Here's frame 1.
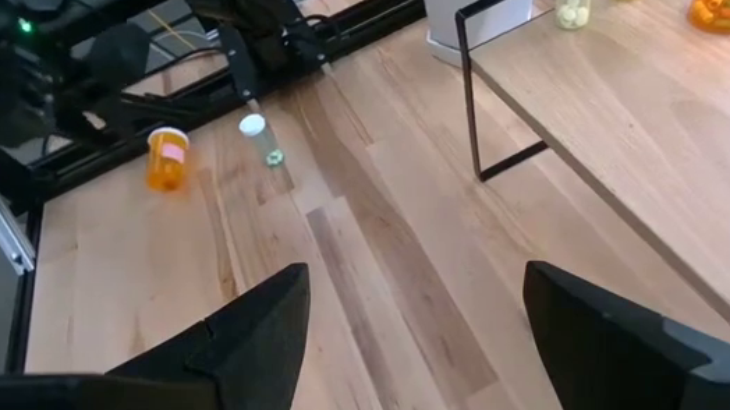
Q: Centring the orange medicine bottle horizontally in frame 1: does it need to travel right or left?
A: right
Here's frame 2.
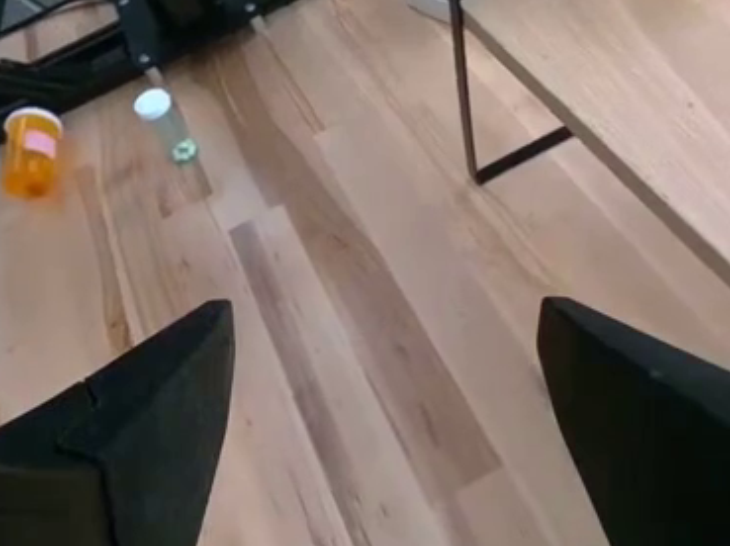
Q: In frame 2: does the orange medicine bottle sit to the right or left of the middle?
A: left
